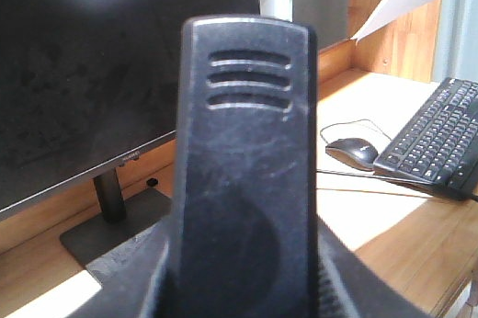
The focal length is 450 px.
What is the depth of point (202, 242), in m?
0.088
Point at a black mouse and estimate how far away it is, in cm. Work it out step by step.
Pixel: (354, 152)
Edge pixels: (334, 141), (373, 161)
Apparent size = √((373 - 334)² + (161 - 141)²) = 44 px
Actual size ≈ 8.2 cm
Distance = focal length × actual size / apparent size = 450 × 8.2 / 44 = 83.9 cm
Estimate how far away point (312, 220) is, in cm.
9.4
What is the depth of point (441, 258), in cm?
60.3
